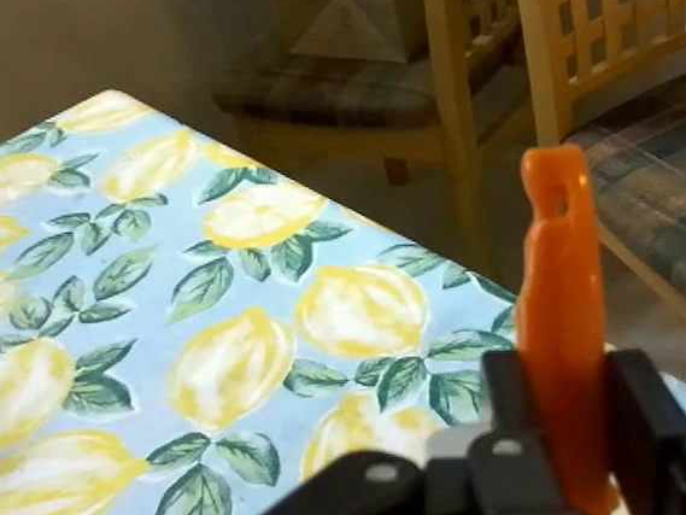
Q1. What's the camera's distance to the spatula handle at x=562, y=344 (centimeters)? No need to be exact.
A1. Estimated at 16 cm.

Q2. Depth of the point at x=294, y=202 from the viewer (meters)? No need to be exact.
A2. 0.58 m or so.

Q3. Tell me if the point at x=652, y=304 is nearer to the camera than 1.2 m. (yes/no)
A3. no

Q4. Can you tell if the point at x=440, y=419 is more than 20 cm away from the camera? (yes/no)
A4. yes

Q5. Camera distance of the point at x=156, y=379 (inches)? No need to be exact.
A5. It's 19 in away.

